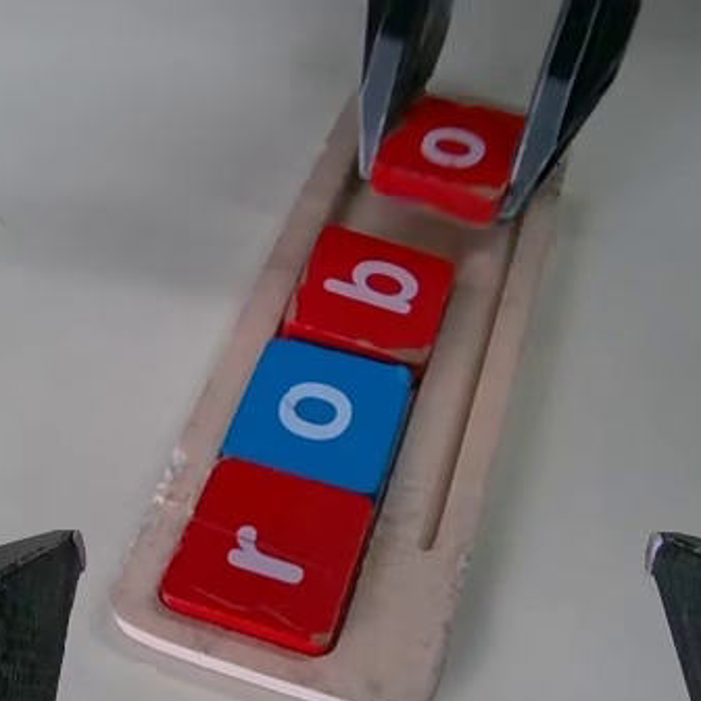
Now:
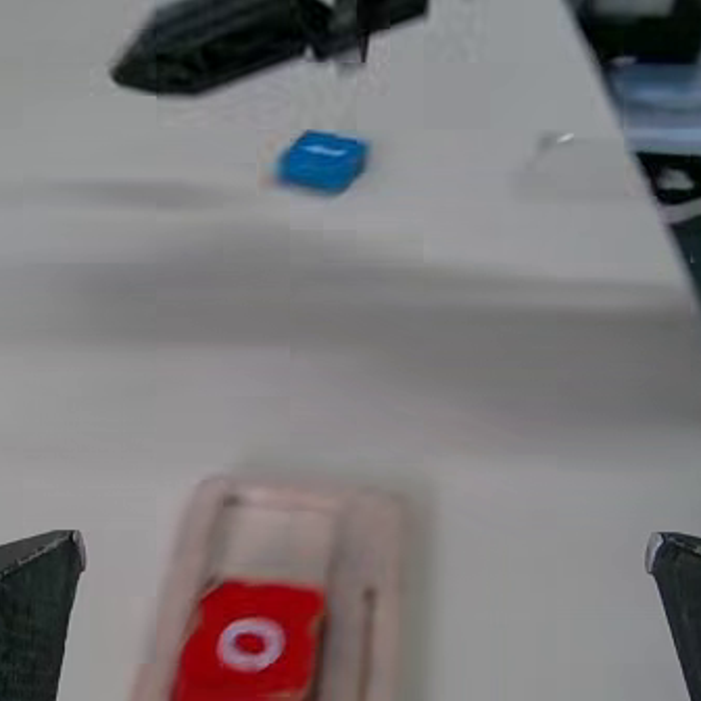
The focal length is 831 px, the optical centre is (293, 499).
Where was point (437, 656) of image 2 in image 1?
[573, 265]
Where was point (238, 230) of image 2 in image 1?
out of view
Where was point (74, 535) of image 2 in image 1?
on the gripper
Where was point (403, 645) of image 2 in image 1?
[541, 251]
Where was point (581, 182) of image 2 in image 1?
out of view
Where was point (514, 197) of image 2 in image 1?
out of view
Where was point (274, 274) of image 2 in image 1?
out of view
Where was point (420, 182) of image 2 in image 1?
out of view
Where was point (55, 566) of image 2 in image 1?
on the gripper
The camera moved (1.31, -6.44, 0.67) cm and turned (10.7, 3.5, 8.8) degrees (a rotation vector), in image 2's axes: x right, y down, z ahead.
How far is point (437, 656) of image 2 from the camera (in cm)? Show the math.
Match in image 1: (573, 265)
Lens distortion: small
Without the rotation = (573, 265) rotated by (-10.7, -3.5, -8.8) degrees = (483, 394)
Disparity in y = 394 - 656 = -262 px
Pixels from centre = 394 - 499 = -105 px
Depth = (focal length * move down - pixels from centre * move ahead) / disparity = (831 * (-6.44) - (-105) * 0.67) / (-262) = (-5351.64 - (-70.35)) / (-262) = -5281.29 / (-262) = 20.2 cm
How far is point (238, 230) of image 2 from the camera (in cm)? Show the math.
Match in image 1: out of view, so can't triangulate
Depth ~ 31.9 cm
